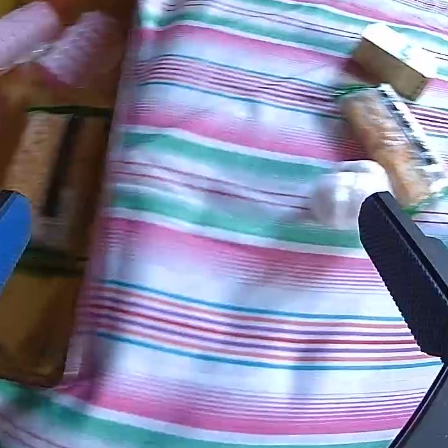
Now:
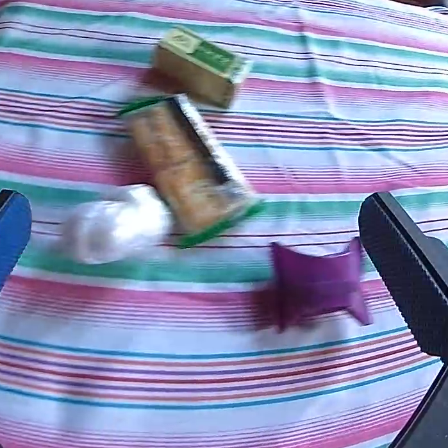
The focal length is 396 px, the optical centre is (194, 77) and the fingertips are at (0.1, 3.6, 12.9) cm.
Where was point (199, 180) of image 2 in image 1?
[412, 160]
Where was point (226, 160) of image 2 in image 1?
[429, 145]
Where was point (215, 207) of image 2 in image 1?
[424, 185]
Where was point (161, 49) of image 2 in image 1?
[365, 42]
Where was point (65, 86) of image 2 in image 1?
[273, 66]
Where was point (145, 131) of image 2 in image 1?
[361, 113]
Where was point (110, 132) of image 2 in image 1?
[324, 113]
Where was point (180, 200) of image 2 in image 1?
[397, 177]
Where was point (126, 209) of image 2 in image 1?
[367, 179]
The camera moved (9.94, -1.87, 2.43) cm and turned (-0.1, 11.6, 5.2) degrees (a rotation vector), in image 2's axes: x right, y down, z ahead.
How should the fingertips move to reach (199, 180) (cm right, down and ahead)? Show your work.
Match in image 1: (412, 160)
Lens distortion: too large to triangulate
Estimated depth ≈ 23.7 cm
Right of the camera ≈ 0.4 cm
Down from the camera ≈ 6.3 cm
Offset = (right, down, depth) - fingertips = (0.4, 6.3, 23.7) - (0.1, 3.6, 12.9) = (0.3, 2.7, 10.8) cm
Would the fingertips close on that exact spot? no
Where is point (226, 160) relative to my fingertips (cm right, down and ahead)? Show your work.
Match in image 1: (429, 145)
Lens distortion: too large to triangulate
Estimated depth ≈ 24.8 cm
Right of the camera = (x - centre x) * depth / focal length = (226 - 194) * 24.8 / 396 = 2.0 cm
Down from the camera = (y - centre y) * depth / focal length = (160 - 77) * 24.8 / 396 = 5.2 cm
Offset = (right, down, depth) - fingertips = (2.0, 5.2, 24.8) - (0.1, 3.6, 12.9) = (1.9, 1.6, 11.9) cm
Would the fingertips close on that exact spot? no
